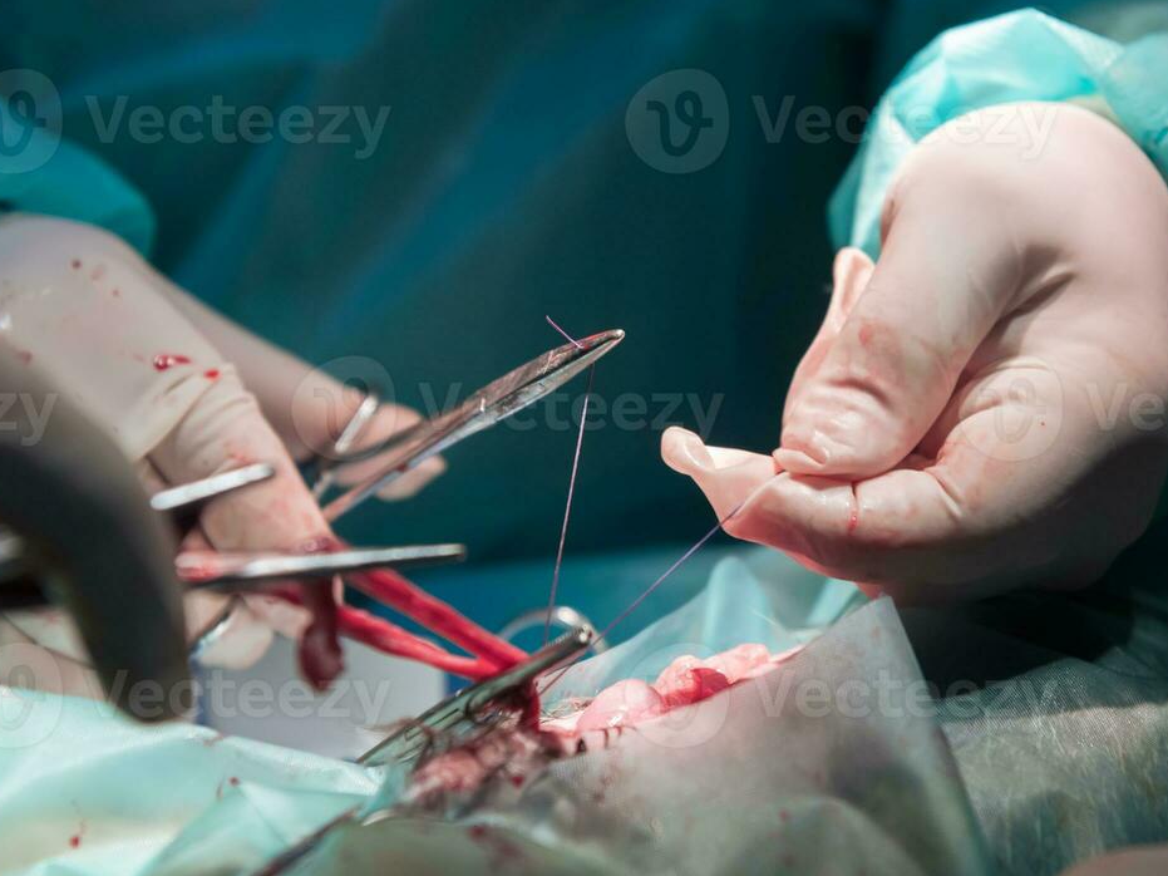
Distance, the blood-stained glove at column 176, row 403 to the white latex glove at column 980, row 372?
It comes to 6.9 inches.
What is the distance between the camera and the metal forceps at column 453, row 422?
About 12.7 inches.
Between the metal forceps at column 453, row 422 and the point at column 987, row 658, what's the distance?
Close to 4.7 inches.
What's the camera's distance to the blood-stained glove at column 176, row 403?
Approximately 14.1 inches.
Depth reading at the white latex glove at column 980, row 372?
It's about 13.6 inches away.
